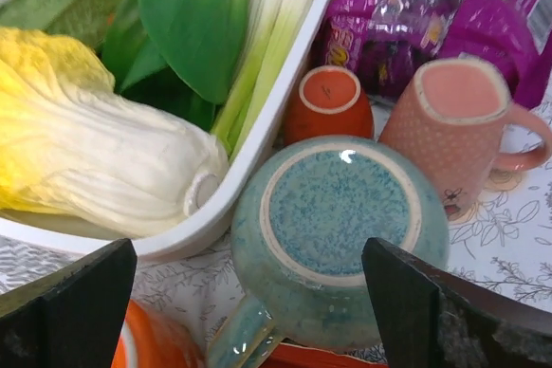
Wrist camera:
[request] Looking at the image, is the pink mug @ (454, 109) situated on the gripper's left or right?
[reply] right
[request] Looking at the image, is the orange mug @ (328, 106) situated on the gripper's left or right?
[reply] right
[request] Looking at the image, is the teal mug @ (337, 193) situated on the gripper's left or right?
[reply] right
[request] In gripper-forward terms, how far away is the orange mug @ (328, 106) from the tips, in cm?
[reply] 12.1 cm
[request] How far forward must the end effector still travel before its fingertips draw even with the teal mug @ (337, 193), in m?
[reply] 0.041 m
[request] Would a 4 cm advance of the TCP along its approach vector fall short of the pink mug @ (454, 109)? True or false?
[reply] true
